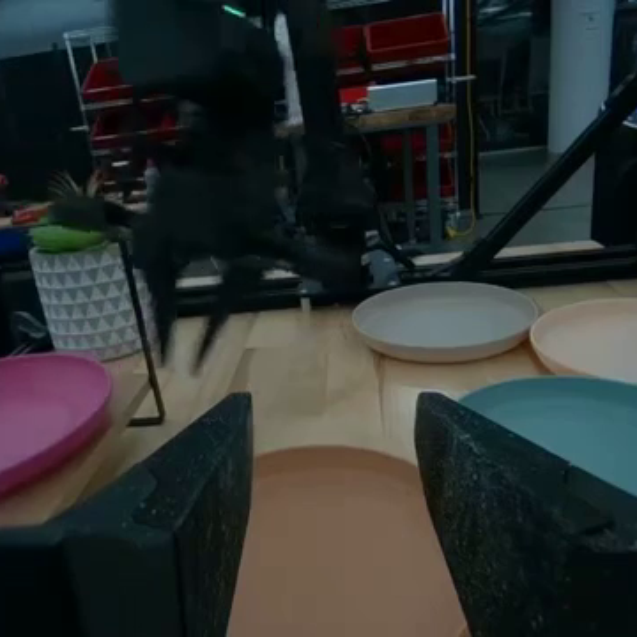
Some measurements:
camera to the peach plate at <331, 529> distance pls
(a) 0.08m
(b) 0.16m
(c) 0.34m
(c) 0.34m

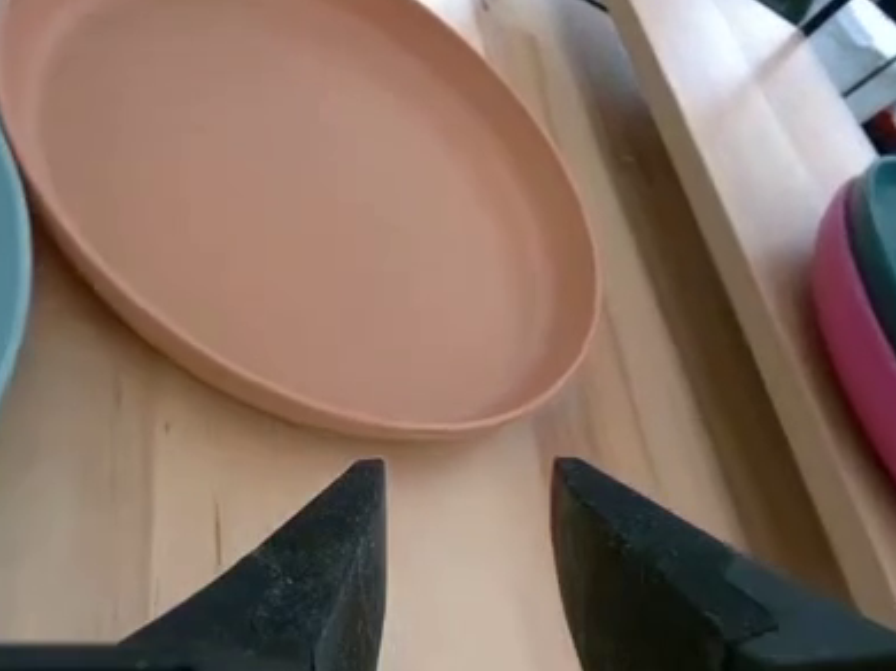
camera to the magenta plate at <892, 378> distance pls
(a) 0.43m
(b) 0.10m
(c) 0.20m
(c) 0.20m

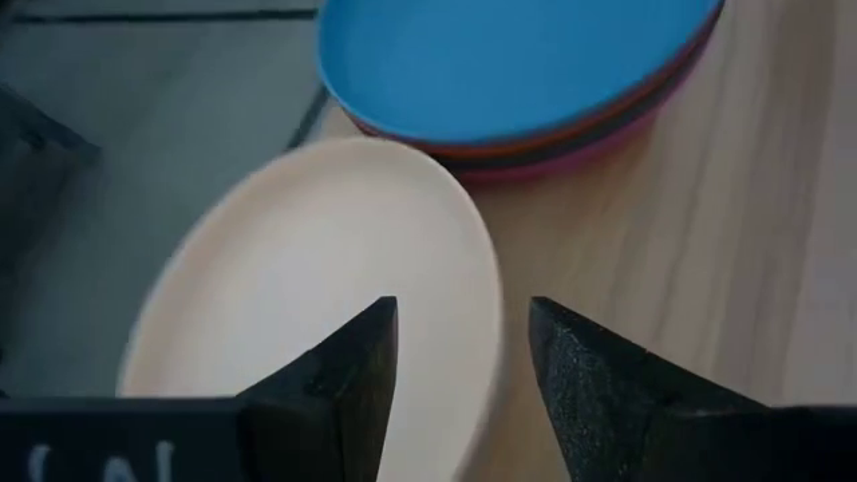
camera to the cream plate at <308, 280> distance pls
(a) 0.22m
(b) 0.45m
(a) 0.22m

